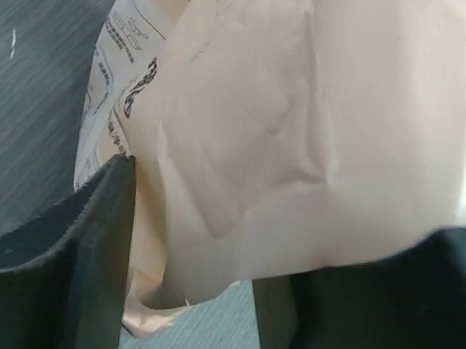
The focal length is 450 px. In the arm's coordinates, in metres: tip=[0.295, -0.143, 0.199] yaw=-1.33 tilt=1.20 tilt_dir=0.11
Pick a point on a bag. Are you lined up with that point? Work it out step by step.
Bag: pixel (370, 10)
Where the gripper would land, going straight down: (188, 166)
Gap right in the image ≈ 0.001 m
Gap up in the image ≈ 0.009 m
Image right, in the arm's axes = (cos(yaw), sin(yaw)) = (cos(-1.33), sin(-1.33)) = (0.238, -0.971)
Image up, in the arm's axes = (-sin(yaw), cos(yaw)) = (0.971, 0.238)
Move = gap right × image right + gap up × image up = 0.001 × (0.238, -0.971) + 0.009 × (0.971, 0.238) = (0.009, 0.001) m
New position = tip + move = (0.295, -0.143) + (0.009, 0.001) = (0.304, -0.142) m
Distance to move = √(0.009² + 0.001²) = 0.009 m
Lined up (within 0.02 m)? 0.009 < 0.02, so yes
